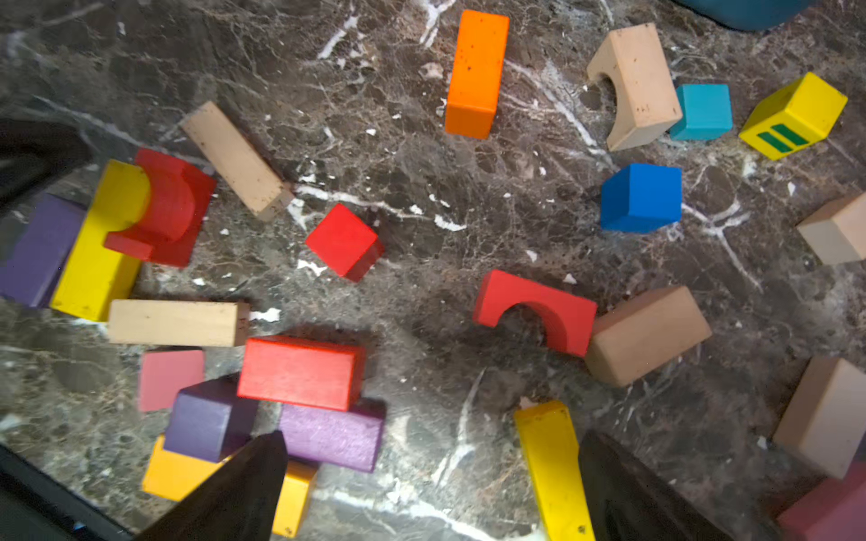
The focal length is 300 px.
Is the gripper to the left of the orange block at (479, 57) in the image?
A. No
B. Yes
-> B
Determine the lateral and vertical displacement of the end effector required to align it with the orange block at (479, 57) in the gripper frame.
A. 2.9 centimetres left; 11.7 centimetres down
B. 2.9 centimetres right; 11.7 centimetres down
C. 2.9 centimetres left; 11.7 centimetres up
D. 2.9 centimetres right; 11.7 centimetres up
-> D
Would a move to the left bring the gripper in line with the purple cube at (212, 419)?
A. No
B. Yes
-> B
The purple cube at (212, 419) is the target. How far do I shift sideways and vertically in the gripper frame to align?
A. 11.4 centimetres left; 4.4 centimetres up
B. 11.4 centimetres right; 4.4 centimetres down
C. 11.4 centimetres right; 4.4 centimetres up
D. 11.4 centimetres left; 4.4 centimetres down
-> D
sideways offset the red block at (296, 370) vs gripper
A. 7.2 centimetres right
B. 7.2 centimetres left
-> B
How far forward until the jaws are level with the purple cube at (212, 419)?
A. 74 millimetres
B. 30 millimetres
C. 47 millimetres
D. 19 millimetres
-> C
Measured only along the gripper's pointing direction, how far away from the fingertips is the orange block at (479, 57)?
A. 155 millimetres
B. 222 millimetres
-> A
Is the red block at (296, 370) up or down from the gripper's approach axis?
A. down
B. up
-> A
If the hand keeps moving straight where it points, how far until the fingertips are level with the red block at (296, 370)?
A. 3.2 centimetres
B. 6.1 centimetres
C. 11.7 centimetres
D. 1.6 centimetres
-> B
